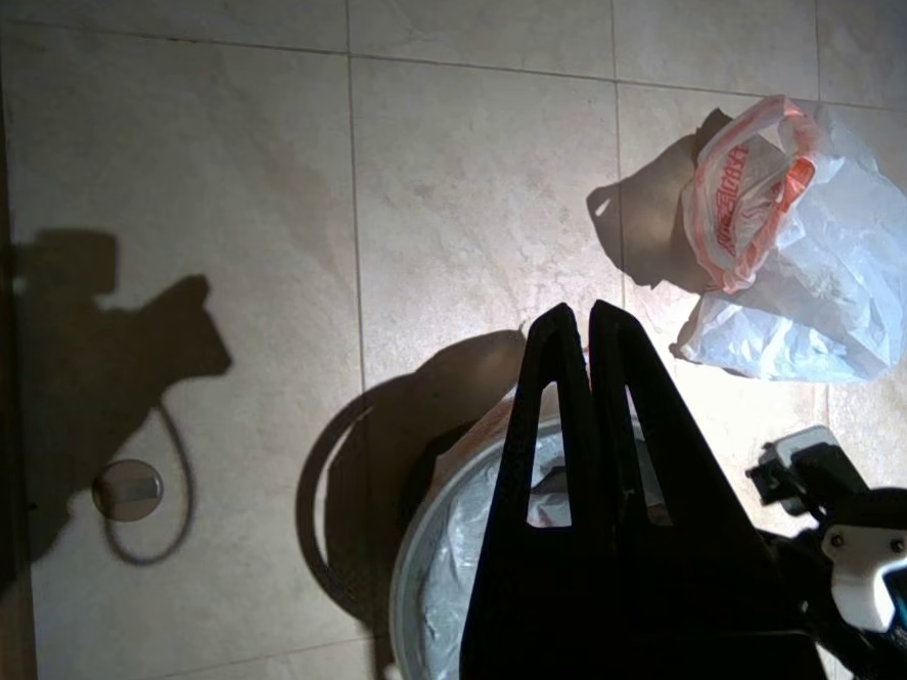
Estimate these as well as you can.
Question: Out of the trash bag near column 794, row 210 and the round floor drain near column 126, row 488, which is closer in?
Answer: the trash bag

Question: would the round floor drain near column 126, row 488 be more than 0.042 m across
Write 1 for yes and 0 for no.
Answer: 1

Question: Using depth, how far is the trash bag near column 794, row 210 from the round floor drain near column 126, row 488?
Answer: 65.7 cm

